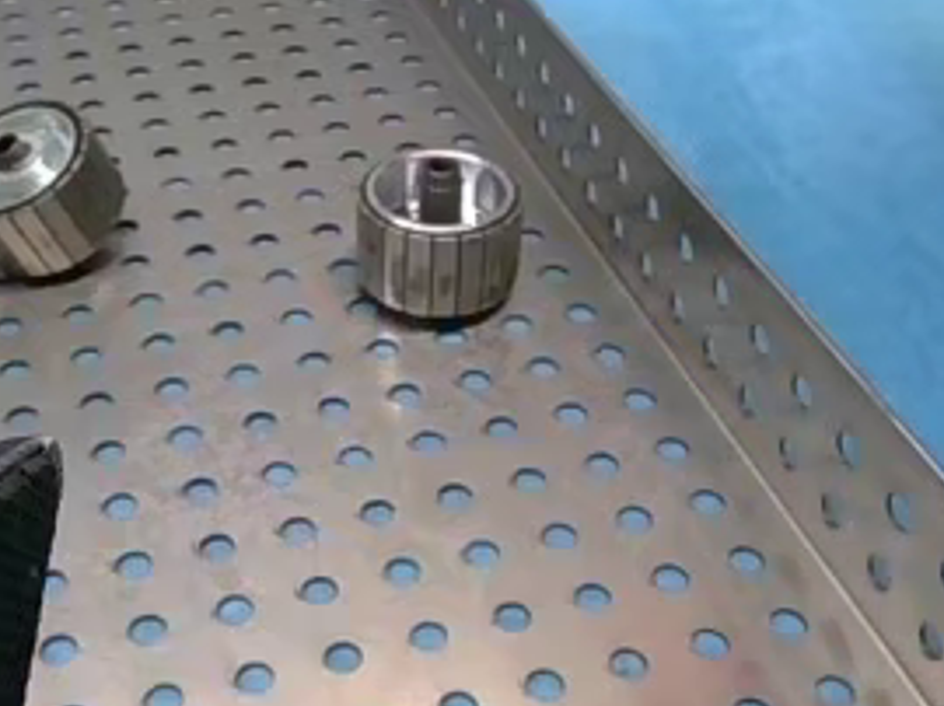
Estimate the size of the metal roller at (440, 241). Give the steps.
Actual span ≈ 3.5 cm
Edges: (440, 152), (440, 319)
Apparent span = 319 - 152 = 167 px
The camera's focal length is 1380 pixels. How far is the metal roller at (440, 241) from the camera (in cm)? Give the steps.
Depth = focal length * actual span / apparent span = 1380 * 3.5 / 167 = 28.9 cm
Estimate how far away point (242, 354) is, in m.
0.276
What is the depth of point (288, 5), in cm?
39.9
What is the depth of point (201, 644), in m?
0.221
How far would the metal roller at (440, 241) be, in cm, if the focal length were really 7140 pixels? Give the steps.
Depth = focal length * actual span / apparent span = 7140 * 3.5 / 167 = 149.6 cm
